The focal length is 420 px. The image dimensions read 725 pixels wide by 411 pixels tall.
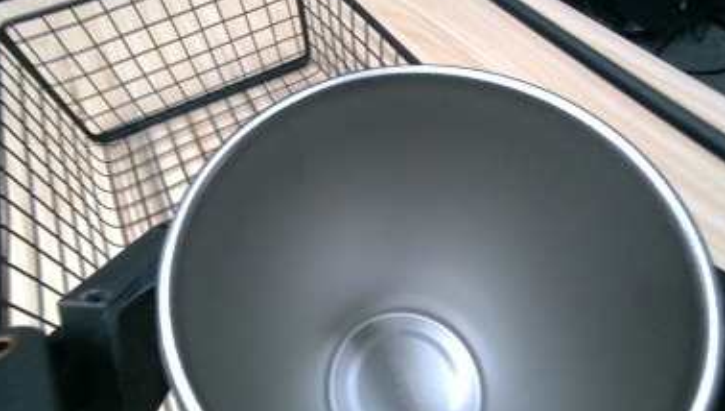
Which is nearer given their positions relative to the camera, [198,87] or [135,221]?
[135,221]

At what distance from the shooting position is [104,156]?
0.24 meters

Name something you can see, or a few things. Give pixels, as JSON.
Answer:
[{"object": "cup", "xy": [424, 258]}]

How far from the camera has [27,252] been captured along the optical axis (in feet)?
0.67

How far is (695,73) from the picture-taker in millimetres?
1243

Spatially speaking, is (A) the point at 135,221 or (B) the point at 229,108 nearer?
(A) the point at 135,221

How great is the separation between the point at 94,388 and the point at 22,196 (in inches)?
8.84

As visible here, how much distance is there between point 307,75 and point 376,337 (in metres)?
0.20

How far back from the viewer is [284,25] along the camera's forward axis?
1.007 ft

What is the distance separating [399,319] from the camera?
0.366 feet

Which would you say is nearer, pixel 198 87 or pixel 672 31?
pixel 198 87

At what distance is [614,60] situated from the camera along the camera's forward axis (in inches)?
10.56

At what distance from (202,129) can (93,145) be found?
67 millimetres

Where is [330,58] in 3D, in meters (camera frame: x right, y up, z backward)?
(-0.022, 0.099, -0.280)

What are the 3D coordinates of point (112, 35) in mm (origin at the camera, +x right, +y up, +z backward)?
(-193, 131, -312)

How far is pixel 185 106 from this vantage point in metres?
0.26

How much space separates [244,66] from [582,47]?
0.742 feet

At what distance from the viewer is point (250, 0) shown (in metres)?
0.33
